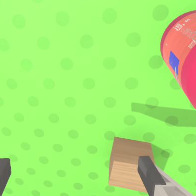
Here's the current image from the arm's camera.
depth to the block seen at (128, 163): 23.7 centimeters.
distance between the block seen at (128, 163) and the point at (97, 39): 13.3 centimeters.
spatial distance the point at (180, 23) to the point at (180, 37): 2.7 centimeters.
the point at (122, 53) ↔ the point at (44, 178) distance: 21.5 centimeters.
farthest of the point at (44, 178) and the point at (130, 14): The point at (44, 178).
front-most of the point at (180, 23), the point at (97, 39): The point at (180, 23).
